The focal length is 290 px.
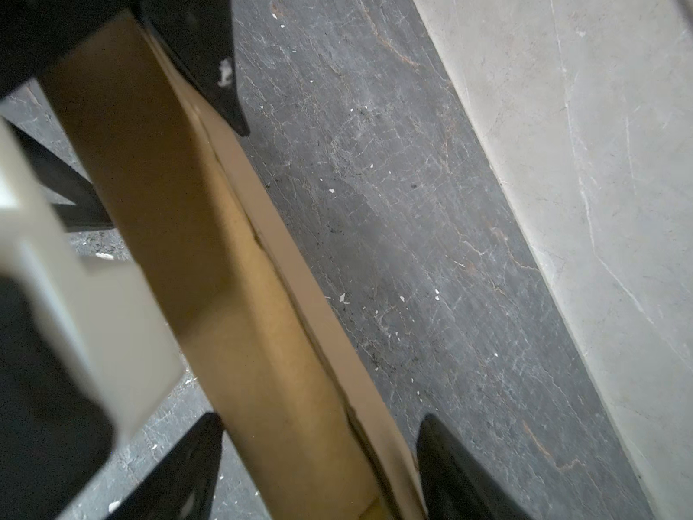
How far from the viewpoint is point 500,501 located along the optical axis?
63 millimetres

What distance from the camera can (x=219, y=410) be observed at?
0.276 feet

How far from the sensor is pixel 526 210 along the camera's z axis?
1.599 ft

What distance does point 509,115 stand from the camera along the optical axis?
47.2 cm

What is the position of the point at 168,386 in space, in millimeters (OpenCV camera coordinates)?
(-33, 22, 51)

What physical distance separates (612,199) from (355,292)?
37.0 centimetres

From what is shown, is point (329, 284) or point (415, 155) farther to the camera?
point (415, 155)

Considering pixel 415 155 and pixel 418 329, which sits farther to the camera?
pixel 415 155

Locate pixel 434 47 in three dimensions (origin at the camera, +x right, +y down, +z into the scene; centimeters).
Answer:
(13.8, -31.9, 48.5)

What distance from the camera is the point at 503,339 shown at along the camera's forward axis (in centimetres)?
39.6

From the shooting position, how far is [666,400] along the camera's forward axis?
0.440 metres

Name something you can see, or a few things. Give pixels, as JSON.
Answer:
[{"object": "paper box", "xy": [202, 270]}]

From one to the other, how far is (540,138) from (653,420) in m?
0.409

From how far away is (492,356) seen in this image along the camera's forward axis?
379mm

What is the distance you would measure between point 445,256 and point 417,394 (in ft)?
0.529

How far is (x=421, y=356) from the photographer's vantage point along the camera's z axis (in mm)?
328

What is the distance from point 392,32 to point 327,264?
1.201 ft

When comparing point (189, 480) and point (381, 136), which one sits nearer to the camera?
point (189, 480)
